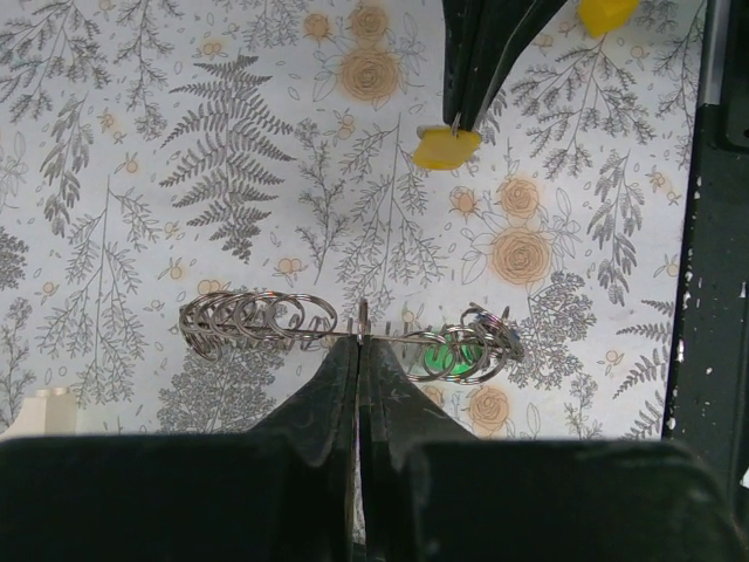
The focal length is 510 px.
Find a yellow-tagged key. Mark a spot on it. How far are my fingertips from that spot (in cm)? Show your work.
Where the fingertips would meet: pixel (365, 349), depth ≈ 14.9 cm
Yellow-tagged key: pixel (445, 151), depth ≈ 19.9 cm
Forward = object depth - fingertip depth = 19.9 - 14.9 = 5.0 cm
Right of the fingertips ≈ 3.1 cm
Down from the fingertips ≈ -7.2 cm
Straight-line distance = sqrt(forward^2 + right^2 + down^2) = sqrt(5.0^2 + 3.1^2 + (-7.2)^2) = 9.3 cm
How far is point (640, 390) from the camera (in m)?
0.335
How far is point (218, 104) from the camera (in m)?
0.374
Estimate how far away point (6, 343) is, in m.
0.362
